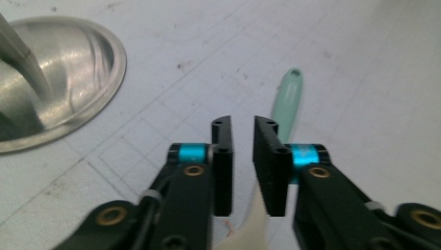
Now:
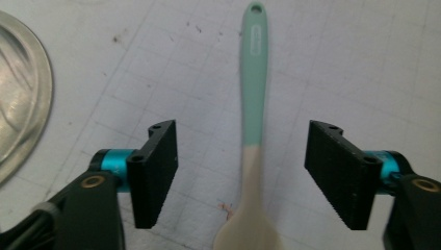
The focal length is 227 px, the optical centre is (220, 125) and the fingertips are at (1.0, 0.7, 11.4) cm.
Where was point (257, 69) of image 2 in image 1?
[286, 115]
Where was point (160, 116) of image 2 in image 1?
[195, 129]
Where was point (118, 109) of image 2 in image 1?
[162, 114]
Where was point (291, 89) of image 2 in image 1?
[314, 140]
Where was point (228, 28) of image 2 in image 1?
[269, 81]
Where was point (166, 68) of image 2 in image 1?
[212, 95]
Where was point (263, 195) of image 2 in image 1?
[268, 224]
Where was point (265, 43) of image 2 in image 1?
[298, 98]
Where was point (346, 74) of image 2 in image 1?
[367, 142]
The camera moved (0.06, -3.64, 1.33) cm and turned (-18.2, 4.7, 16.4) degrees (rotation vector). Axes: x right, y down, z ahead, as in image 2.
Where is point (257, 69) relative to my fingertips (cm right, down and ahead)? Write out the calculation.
In image 1: (286, 115)
Lens distortion: small
With the camera's turn undone = (286, 115) rotated by (18.2, -4.7, -16.4) degrees = (254, 24)
Shift in y = 24 − 69 = -45 px
Pixels from centre = 24 − 125 = -101 px
Depth = (focal length × move down − pixels from centre × move ahead) / shift = (227 × (-3.64) − (-101) × 1.33) / (-45) = (-826.28 − (-134.33)) / (-45) = -691.95 / (-45) = 15.4 cm
Right of the camera = (x − centre x) × depth / focal length = (257 − 220) × 15.4 / 227 = 2.5 cm
Down from the camera = (y − centre y) × depth / focal length = (69 − 125) × 15.4 / 227 = -3.8 cm
Offset = (right, down, depth) − fingertips = (2.5, -3.8, 15.4) − (1.0, 0.7, 11.4) = (1.5, -4.5, 4.0) cm
Between the fingers? no
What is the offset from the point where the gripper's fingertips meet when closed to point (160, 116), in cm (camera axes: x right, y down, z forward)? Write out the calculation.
In image 1: (195, 129)
Lens distortion: small
With the camera's turn undone = (195, 129) rotated by (18.2, -4.7, -16.4) degrees = (166, 66)
Shift in y = 66 − 116 = -50 px
Pixels from centre = 66 − 125 = -59 px
Depth = (focal length × move down − pixels from centre × move ahead) / shift = (227 × (-3.64) − (-59) × 1.33) / (-50) = (-826.28 − (-78.47)) / (-50) = -747.81 / (-50) = 15.0 cm
Right of the camera = (x − centre x) × depth / focal length = (160 − 220) × 15.0 / 227 = -4.0 cm
Down from the camera = (y − centre y) × depth / focal length = (116 − 125) × 15.0 / 227 = -0.6 cm
Offset = (right, down, depth) − fingertips = (-4.0, -0.6, 15.0) − (1.0, 0.7, 11.4) = (-5.0, -1.3, 3.6) cm
Between the fingers? no
